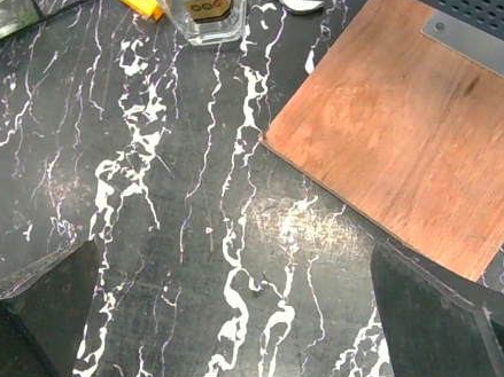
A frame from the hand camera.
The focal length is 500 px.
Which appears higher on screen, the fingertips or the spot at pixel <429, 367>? The fingertips are higher in the photo.
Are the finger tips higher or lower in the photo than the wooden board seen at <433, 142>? The finger tips are lower in the photo.
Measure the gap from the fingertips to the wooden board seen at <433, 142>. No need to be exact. That's about 0.34 meters.
